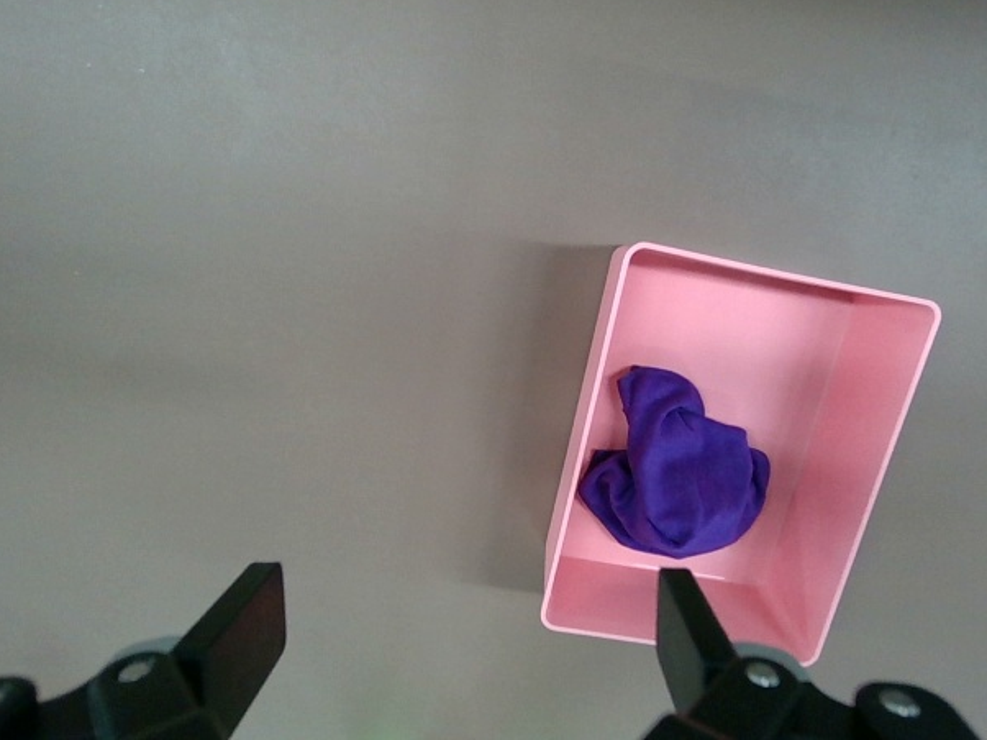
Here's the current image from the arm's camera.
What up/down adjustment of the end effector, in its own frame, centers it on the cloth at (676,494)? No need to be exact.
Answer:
11 cm down
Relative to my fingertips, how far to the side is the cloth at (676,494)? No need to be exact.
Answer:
15 cm right
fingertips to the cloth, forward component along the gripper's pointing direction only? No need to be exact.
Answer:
approximately 36 cm
